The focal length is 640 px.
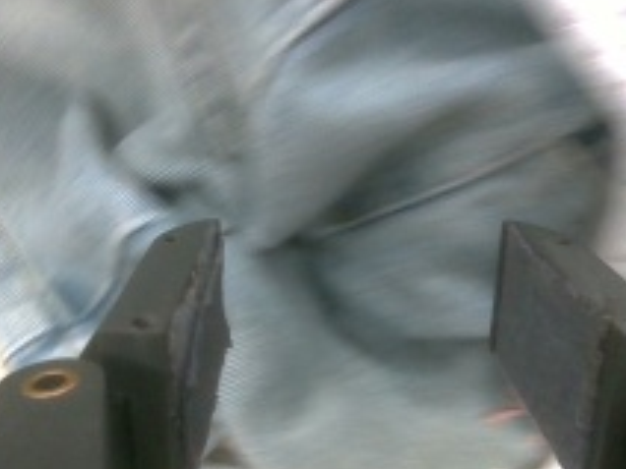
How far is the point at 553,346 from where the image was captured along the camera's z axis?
84 millimetres

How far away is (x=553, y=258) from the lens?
8.8 cm

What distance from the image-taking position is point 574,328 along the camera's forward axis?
0.08 meters

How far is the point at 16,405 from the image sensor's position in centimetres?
6.2

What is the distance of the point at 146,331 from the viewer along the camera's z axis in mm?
70

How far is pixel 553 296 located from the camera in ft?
0.28

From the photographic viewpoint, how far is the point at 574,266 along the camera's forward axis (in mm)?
86

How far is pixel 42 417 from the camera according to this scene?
6.1cm

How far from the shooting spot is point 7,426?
0.06 metres
